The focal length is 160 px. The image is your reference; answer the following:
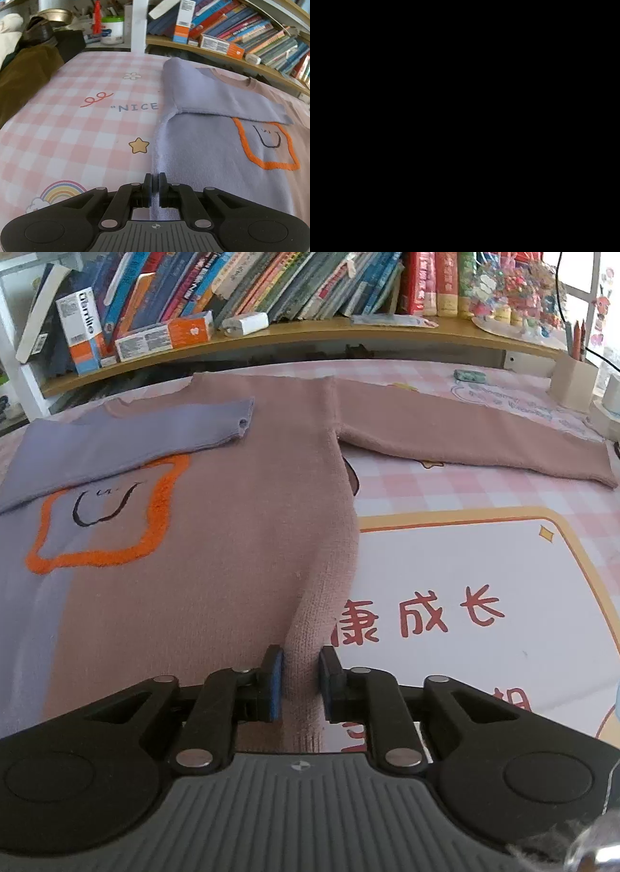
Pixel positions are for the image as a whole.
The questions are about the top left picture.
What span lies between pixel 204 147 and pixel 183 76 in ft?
0.509

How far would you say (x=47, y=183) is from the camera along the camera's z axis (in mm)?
149

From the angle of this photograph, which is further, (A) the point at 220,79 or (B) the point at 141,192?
(A) the point at 220,79

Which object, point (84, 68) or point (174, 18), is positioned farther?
point (174, 18)

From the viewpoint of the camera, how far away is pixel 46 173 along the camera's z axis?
0.158m

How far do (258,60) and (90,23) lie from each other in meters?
0.646

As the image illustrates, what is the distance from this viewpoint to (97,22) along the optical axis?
1.300 ft

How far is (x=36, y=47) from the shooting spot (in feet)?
0.904

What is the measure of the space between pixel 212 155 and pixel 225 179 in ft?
0.114

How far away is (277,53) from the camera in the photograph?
0.424m

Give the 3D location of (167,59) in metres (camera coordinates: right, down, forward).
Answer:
(0.034, -0.193, 0.429)

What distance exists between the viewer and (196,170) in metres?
0.168

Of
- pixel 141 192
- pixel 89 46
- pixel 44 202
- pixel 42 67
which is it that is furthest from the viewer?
pixel 89 46

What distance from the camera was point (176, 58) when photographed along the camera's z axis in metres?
0.326

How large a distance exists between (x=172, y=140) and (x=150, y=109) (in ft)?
0.262

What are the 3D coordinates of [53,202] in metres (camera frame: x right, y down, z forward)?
(-0.113, 0.082, 0.134)

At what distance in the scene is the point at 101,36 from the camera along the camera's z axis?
1.559ft

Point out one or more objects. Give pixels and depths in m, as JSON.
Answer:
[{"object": "checked table cover", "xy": [75, 119], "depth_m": 0.227}]
